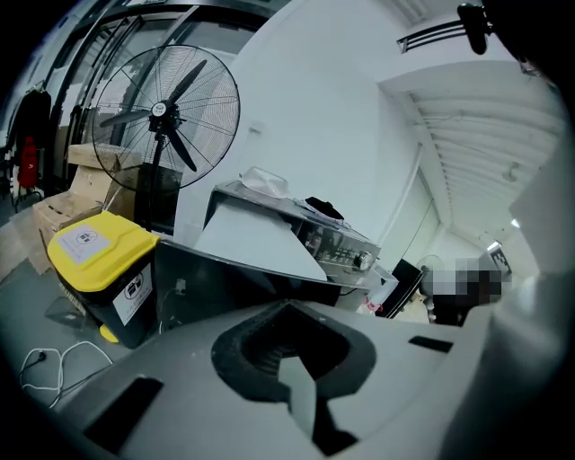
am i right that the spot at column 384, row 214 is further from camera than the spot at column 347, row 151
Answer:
Yes
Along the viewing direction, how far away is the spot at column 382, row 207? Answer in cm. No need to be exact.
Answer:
148 centimetres
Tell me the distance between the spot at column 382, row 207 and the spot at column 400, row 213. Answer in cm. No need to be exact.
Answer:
67 centimetres
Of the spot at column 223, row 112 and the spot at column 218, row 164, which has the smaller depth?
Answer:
The spot at column 223, row 112
